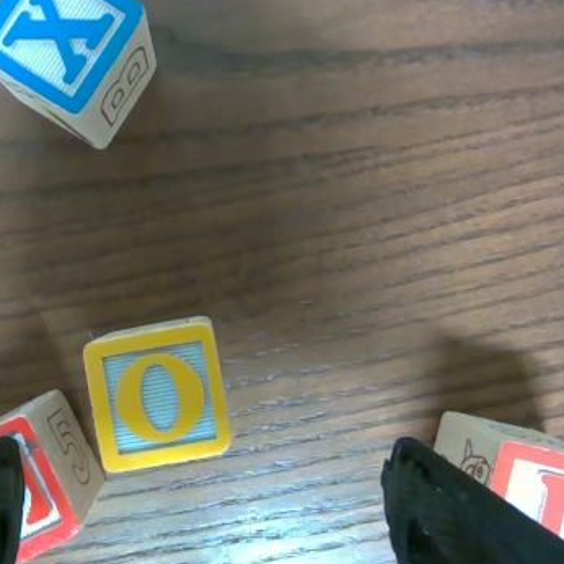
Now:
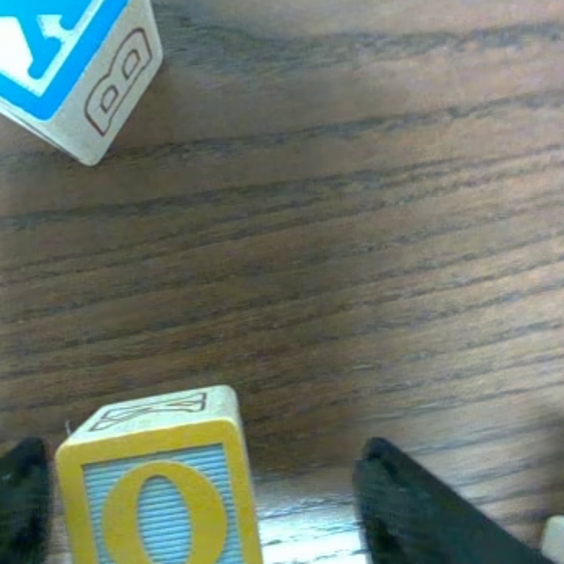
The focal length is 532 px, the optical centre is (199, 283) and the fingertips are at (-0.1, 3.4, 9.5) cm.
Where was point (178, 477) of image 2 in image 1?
[170, 365]
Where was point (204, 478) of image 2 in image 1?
[188, 366]
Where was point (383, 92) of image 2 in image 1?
[323, 95]
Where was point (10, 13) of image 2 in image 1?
[50, 37]
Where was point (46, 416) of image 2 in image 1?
[67, 342]
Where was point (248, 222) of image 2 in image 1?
[221, 193]
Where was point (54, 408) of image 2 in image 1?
[73, 335]
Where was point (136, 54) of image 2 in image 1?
[137, 66]
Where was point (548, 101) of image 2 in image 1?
[445, 104]
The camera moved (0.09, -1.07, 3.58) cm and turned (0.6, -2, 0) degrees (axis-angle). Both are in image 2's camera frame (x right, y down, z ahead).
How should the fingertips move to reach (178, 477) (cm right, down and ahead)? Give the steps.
Same point in image 1: (170, 365)
Lens distortion: small
Without the rotation = (170, 365) rotated by (-0.6, 2, 0) degrees = (189, 371)
Shift in y = 371 - 477 = -106 px
Pixels from centre = 371 - 283 = 88 px
Depth = (focal length · move down - pixels from centre · move ahead) / shift = (532 · (-1.07) - 88 · 3.58) / (-106) = (-569.24 - 315.04) / (-106) = -884.28 / (-106) = 8.3 cm
Right of the camera = (x - centre x) · depth / focal length = (178 - 199) · 8.3 / 532 = -0.3 cm
Down from the camera = (y - centre y) · depth / focal length = (477 - 283) · 8.3 / 532 = 3.0 cm
From the fingertips = (right, down, depth) - fingertips = (-0.3, 3.0, 8.3) - (-0.1, 3.4, 9.5) = (-0.2, -0.4, -1.2) cm
If I closed now, would that point be between the fingertips? yes
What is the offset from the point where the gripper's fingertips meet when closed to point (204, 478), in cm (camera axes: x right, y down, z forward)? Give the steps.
Same point in image 1: (188, 366)
Lens distortion: small
Without the rotation = (188, 366) rotated by (-0.6, 2, 0) degrees = (207, 372)
Shift in y = 372 - 478 = -106 px
Pixels from centre = 372 - 283 = 89 px
Depth = (focal length · move down - pixels from centre · move ahead) / shift = (532 · (-1.07) - 89 · 3.58) / (-106) = (-569.24 - 318.62) / (-106) = -887.86 / (-106) = 8.4 cm
Right of the camera = (x - centre x) · depth / focal length = (204 - 199) · 8.4 / 532 = 0.1 cm
Down from the camera = (y - centre y) · depth / focal length = (478 - 283) · 8.4 / 532 = 3.1 cm
From the fingertips = (right, down, depth) - fingertips = (0.1, 3.1, 8.4) - (-0.1, 3.4, 9.5) = (0.2, -0.3, -1.1) cm
If I closed now, would that point be between the fingertips? yes
